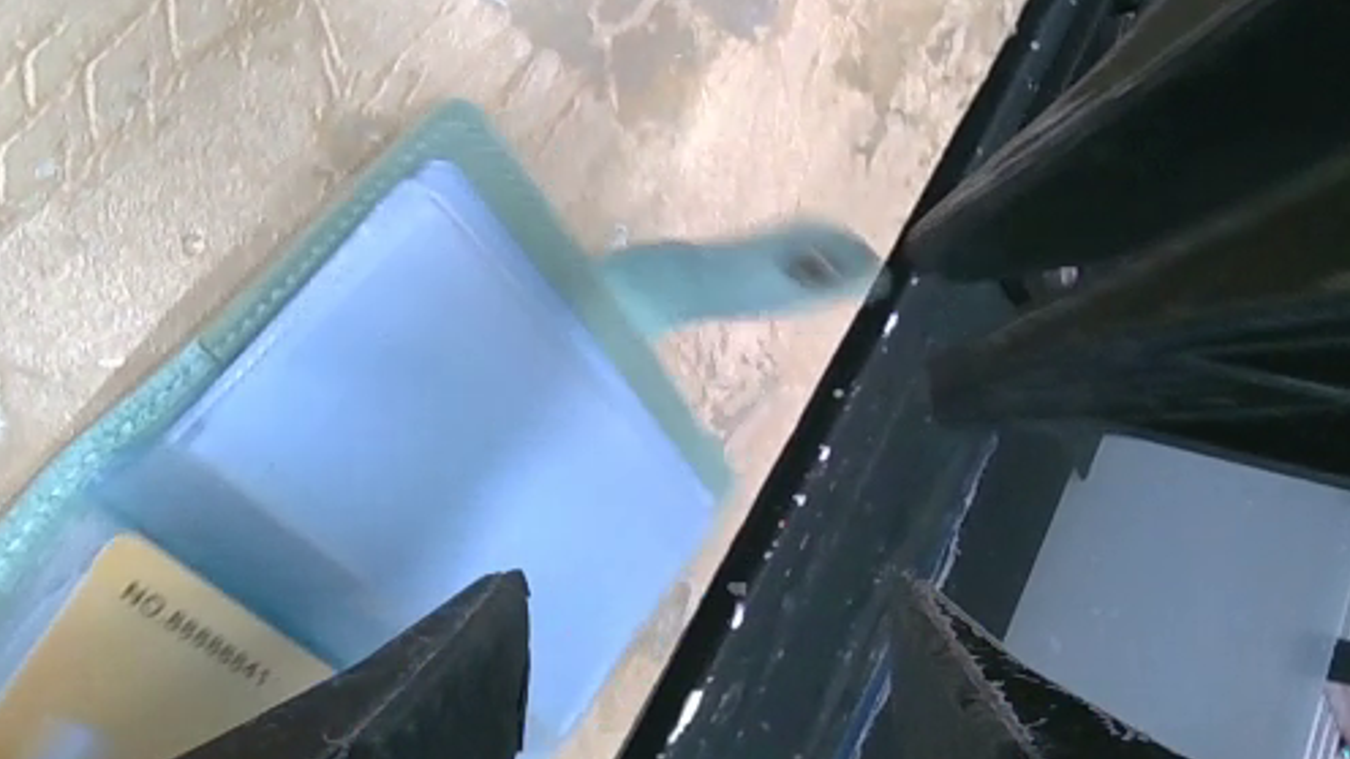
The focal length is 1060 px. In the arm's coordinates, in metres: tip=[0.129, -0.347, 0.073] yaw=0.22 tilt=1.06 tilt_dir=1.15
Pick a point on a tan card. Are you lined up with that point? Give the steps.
Tan card: pixel (93, 678)
Where the gripper would land if lowered straight down: (486, 551)
Gap right in the image ≈ -0.062 m
Gap up in the image ≈ -0.008 m
Image right, in the arm's axes = (cos(yaw), sin(yaw)) = (cos(0.22), sin(0.22)) = (0.976, 0.218)
Image up, in the arm's axes = (-sin(yaw), cos(yaw)) = (-0.218, 0.976)
Move = gap right * image right + gap up * image up = -0.062 * (0.976, 0.218) + (-0.008) * (-0.218, 0.976) = (-0.059, -0.021) m
Goal = tip + move = (0.129, -0.347) + (-0.059, -0.021) = (0.070, -0.368) m
Distance to move = sqrt((-0.059)^2 + (-0.021)^2) = 0.063 m
Lined up (within 0.02 m)? 0.063 >= 0.02, so no
